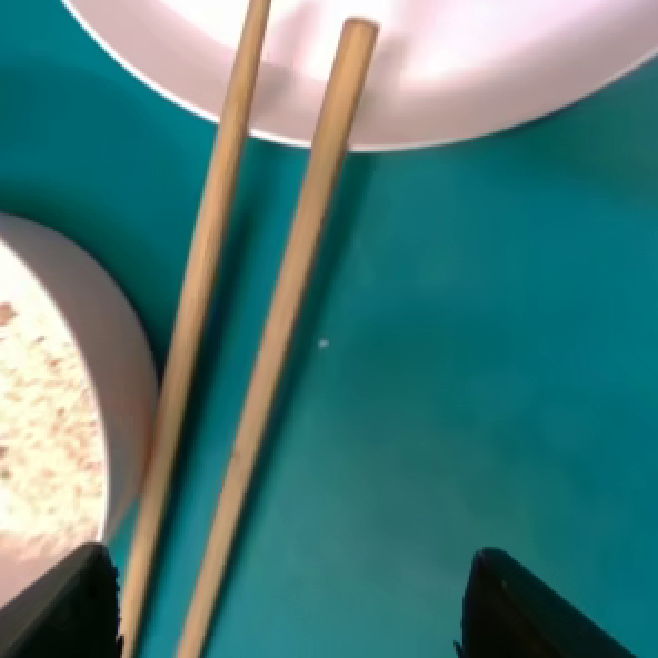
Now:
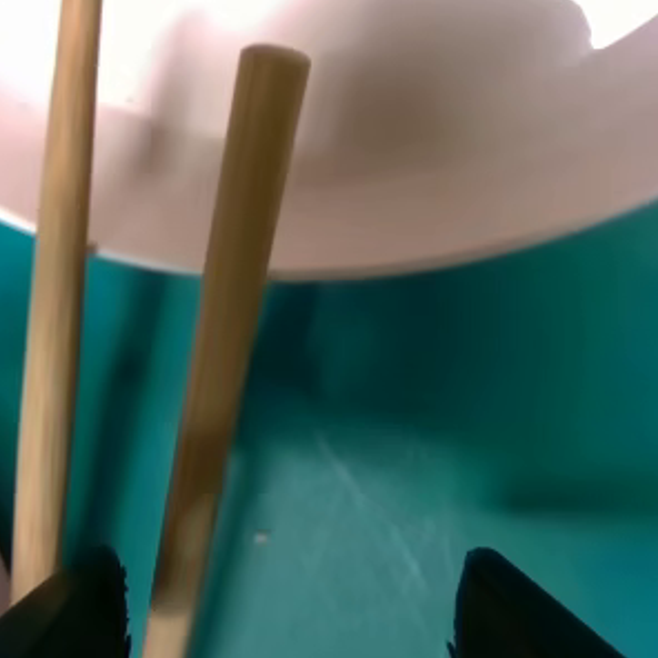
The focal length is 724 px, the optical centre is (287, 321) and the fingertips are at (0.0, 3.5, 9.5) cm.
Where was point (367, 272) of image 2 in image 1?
[401, 145]
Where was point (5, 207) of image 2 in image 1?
[201, 107]
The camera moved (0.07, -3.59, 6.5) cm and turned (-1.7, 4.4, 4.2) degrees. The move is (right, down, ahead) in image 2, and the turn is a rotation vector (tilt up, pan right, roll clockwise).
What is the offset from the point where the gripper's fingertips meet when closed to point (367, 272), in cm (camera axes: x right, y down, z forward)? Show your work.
Match in image 1: (401, 145)
Lens distortion: small
Without the rotation = (401, 145) rotated by (1.7, -4.4, -4.2) degrees = (331, 118)
Shift in y = 118 - 272 = -154 px
Pixels from centre = 118 - 321 = -203 px
Depth = (focal length * move down - pixels from centre * move ahead) / shift = (724 * (-3.59) - (-203) * 6.5) / (-154) = (-2599.16 - (-1319.5)) / (-154) = -1279.66 / (-154) = 8.3 cm
Right of the camera = (x - centre x) * depth / focal length = (367 - 287) * 8.3 / 724 = 0.9 cm
Down from the camera = (y - centre y) * depth / focal length = (272 - 321) * 8.3 / 724 = -0.6 cm
Offset = (right, down, depth) - fingertips = (0.9, -0.6, 8.3) - (0.0, 3.5, 9.5) = (0.9, -4.1, -1.2) cm
Between the fingers? no
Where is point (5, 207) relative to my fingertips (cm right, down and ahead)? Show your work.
Match in image 1: (201, 107)
Lens distortion: small
Without the rotation = (201, 107) rotated by (1.7, -4.4, -4.2) degrees = (126, 90)
Shift in x = 126 - 5 = 121 px
Pixels from centre = 126 - 287 = -161 px
Depth = (focal length * move right - pixels from centre * move ahead) / shift = (724 * 0.07 - (-161) * 6.5) / 121 = (50.68 - (-1046.5)) / 121 = 1097.18 / 121 = 9.1 cm
Right of the camera = (x - centre x) * depth / focal length = (5 - 287) * 9.1 / 724 = -3.5 cm
Down from the camera = (y - centre y) * depth / focal length = (207 - 321) * 9.1 / 724 = -1.4 cm
Offset = (right, down, depth) - fingertips = (-3.5, -1.4, 9.1) - (0.0, 3.5, 9.5) = (-3.5, -4.9, -0.4) cm
Between the fingers? no
